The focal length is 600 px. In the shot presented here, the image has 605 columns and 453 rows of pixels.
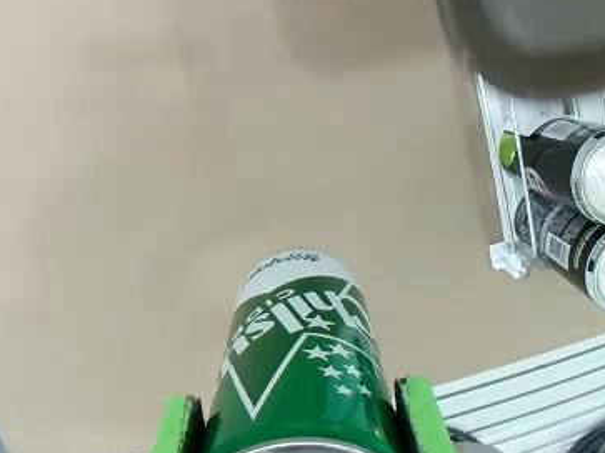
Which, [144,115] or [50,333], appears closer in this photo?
[144,115]

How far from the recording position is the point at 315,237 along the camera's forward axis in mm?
461

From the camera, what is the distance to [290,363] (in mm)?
142

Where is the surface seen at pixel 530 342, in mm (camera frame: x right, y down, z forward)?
(198, 100, 491)

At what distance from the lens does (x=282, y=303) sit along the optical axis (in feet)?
0.585

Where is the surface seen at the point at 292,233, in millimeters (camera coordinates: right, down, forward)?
(-8, 6, 460)

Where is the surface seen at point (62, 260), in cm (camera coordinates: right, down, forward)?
(-19.4, 2.7, 46.1)

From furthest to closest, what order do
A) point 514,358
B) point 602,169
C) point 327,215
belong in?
point 514,358 > point 327,215 > point 602,169

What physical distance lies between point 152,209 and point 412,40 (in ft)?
0.764

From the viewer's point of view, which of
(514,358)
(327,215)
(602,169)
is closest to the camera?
(602,169)

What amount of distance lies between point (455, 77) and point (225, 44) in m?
0.172

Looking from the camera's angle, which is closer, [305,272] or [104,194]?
[305,272]

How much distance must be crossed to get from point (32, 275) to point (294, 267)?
1.115ft

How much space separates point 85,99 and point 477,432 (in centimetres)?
56.9

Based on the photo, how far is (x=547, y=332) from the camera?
19.27 inches

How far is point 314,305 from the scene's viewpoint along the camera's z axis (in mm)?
175

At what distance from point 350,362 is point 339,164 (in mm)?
312

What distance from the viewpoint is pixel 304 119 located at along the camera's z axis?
43.7 cm

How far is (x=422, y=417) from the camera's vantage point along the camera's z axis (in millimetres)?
124

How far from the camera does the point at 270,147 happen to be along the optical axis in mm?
443

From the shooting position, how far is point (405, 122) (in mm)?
440

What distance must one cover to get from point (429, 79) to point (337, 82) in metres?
0.069

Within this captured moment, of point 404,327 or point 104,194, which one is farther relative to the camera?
point 404,327
